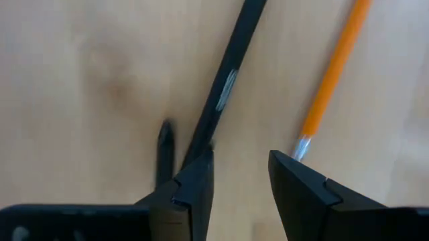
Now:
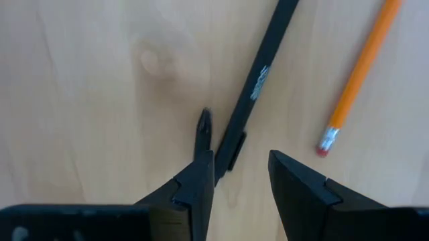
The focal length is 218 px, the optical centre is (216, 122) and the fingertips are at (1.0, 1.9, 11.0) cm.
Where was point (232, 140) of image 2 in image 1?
[200, 150]
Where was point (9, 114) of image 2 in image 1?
out of view
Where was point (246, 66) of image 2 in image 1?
[210, 72]
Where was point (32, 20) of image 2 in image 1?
out of view
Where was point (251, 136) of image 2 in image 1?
[220, 147]
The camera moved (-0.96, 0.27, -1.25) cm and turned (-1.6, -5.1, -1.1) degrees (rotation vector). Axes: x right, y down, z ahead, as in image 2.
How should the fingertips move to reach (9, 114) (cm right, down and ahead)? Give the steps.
In image 1: out of view, so can't triangulate
Depth ≈ 13.1 cm
Right of the camera ≈ -12.6 cm
Down from the camera ≈ -0.5 cm
Offset = (right, down, depth) - fingertips = (-12.6, -0.5, 13.1) - (1.0, 1.9, 11.0) = (-13.6, -2.4, 2.1) cm
Between the fingers? no
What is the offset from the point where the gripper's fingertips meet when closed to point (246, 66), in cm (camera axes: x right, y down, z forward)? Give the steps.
In image 1: (210, 72)
Lens distortion: small
Corrected for the turn = (210, 72) rotated by (1.6, 5.1, 1.1) degrees = (230, 66)
Shift in x = 230 - 246 = -16 px
Pixels from centre = 230 - 216 = 14 px
Depth = (focal length × move right - pixels from centre × move ahead) / shift = (218 × (-0.96) - 14 × (-1.25)) / (-16) = (-209.28 - (-17.5)) / (-16) = -191.78 / (-16) = 12.0 cm
Right of the camera = (x - centre x) × depth / focal length = (246 - 216) × 12.0 / 218 = 1.7 cm
Down from the camera = (y - centre y) × depth / focal length = (66 - 122) × 12.0 / 218 = -3.1 cm
Offset = (right, down, depth) - fingertips = (1.7, -3.1, 12.0) - (1.0, 1.9, 11.0) = (0.7, -5.0, 1.0) cm
Between the fingers? no
